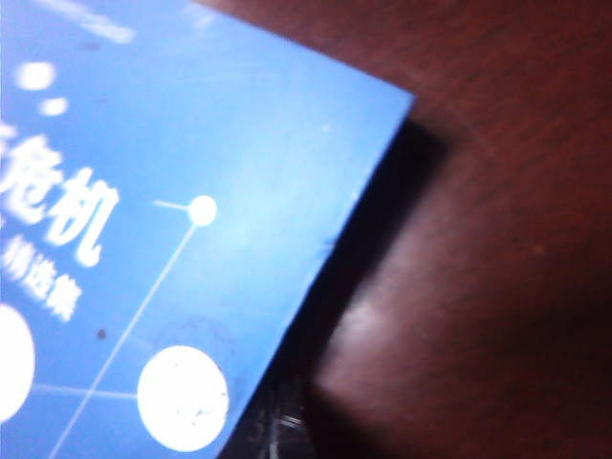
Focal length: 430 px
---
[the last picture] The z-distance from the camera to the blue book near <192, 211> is 90 millimeters.
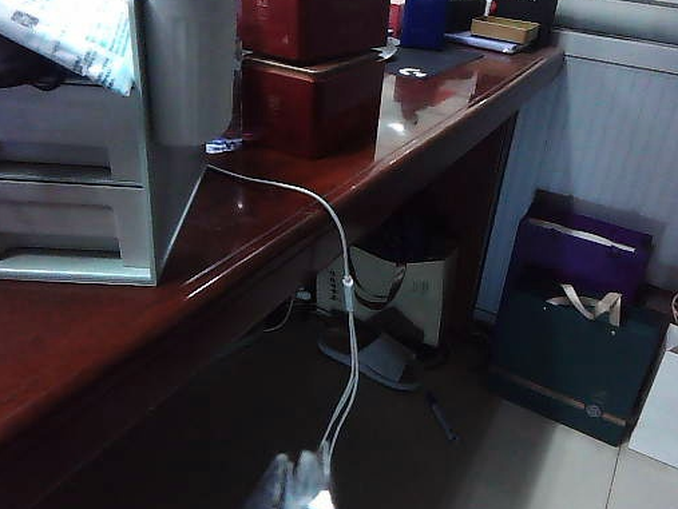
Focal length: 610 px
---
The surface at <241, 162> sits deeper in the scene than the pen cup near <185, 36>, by 263 millimeters.
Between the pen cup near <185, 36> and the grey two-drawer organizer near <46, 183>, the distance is 127 millimeters.
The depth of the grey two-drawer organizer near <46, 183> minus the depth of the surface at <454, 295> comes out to -1179 millimeters.
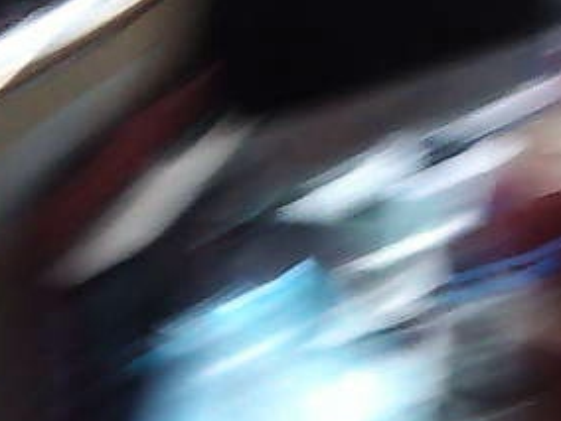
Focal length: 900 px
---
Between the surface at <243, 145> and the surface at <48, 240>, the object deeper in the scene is the surface at <243, 145>.
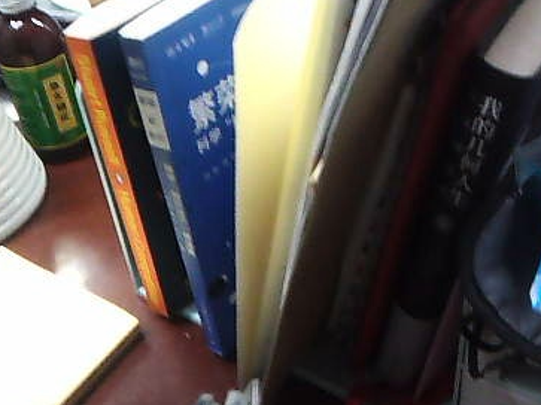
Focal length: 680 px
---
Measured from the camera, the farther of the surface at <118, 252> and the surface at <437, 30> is the surface at <118, 252>.
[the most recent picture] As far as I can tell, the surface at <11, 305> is 495 millimeters from the camera.
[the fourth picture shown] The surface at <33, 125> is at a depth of 621 millimeters.
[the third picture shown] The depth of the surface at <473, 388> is 326 millimeters.
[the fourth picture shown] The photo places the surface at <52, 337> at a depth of 472 millimeters.
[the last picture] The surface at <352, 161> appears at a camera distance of 288 millimeters.
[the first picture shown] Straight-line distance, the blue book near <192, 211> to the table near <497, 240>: 65 millimeters.
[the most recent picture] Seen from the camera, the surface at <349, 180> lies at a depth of 304 millimeters.
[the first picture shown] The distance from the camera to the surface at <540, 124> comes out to 94 millimeters.
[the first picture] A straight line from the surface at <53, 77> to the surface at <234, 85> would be 43 millimeters long.
